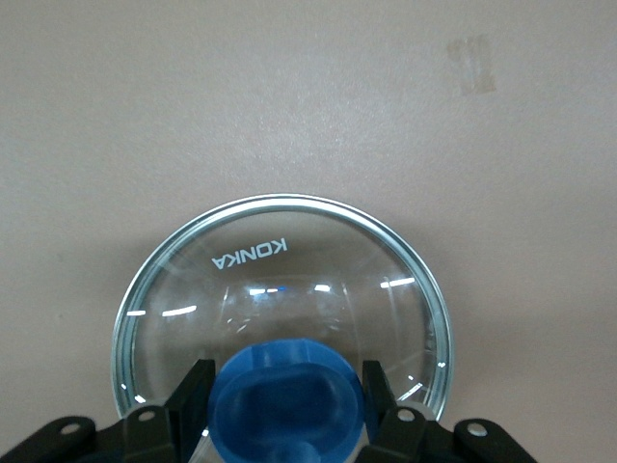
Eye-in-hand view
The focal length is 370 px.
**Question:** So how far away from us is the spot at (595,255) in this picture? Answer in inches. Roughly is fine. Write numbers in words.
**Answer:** Eight inches.

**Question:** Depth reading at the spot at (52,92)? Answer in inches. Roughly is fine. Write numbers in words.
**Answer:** Seven inches.

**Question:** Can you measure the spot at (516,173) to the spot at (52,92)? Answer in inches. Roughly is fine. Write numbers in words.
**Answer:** Ten inches.

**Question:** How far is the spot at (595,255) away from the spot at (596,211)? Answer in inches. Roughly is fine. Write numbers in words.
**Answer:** One inch.

